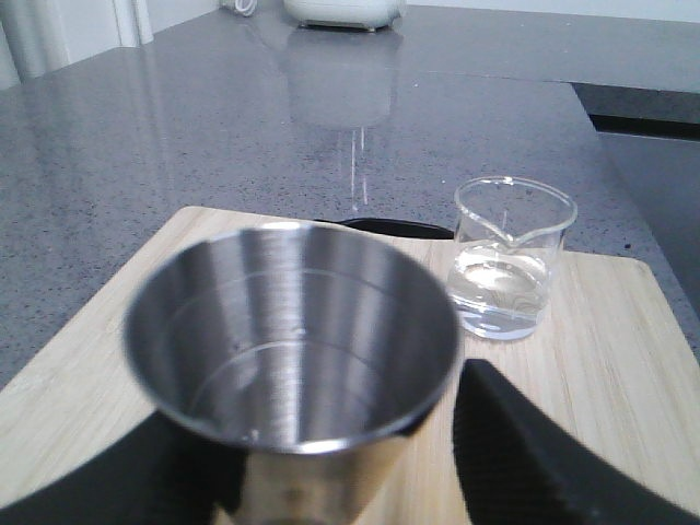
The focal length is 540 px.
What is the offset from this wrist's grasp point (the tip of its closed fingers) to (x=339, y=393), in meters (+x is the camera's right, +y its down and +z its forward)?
(-0.002, 0.003, 0.010)

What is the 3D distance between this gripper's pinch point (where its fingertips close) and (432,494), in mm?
84

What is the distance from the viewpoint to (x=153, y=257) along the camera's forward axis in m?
0.29

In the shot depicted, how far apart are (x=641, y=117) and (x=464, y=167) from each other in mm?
392

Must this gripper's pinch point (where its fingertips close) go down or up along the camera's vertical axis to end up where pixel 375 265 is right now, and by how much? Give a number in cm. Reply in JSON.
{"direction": "up", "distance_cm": 2.8}

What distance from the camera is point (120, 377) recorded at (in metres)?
0.22

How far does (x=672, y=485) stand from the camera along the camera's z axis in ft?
0.61

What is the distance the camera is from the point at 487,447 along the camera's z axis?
94mm

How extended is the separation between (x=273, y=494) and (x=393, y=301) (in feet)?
0.15

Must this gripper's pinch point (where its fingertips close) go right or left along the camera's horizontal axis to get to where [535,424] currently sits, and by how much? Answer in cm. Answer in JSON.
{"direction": "right", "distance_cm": 3.0}

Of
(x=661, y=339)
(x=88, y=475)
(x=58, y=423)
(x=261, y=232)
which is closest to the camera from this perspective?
(x=88, y=475)

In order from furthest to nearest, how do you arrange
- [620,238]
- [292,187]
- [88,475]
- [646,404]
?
[292,187] > [620,238] > [646,404] > [88,475]

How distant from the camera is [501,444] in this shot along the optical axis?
0.09 meters

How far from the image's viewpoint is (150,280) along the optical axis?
0.09 meters

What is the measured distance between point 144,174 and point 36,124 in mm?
166

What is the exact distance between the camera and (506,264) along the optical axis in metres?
0.23

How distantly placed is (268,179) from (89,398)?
0.793 ft

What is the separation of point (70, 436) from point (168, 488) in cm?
14.7

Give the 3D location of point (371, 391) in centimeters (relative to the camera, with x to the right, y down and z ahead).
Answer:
(0.5, 3.4, 12.1)

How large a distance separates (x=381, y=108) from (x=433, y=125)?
69mm

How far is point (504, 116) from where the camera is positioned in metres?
0.57

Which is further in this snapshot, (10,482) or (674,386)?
(674,386)

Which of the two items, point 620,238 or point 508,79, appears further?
point 508,79

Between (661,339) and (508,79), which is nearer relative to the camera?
(661,339)

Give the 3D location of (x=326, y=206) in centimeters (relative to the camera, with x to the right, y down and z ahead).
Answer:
(-1.7, -2.5, 38.4)

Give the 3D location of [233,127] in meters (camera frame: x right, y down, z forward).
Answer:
(-0.112, -0.108, 0.518)

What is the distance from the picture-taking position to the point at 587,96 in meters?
0.71
